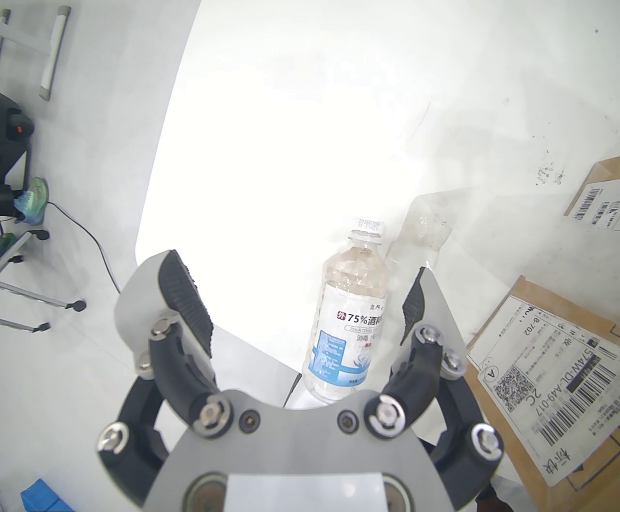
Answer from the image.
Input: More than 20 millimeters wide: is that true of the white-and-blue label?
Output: yes
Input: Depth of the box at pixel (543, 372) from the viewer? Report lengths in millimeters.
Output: around 147 millimeters
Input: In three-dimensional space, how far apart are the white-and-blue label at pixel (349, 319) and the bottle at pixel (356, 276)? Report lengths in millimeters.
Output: around 38 millimeters
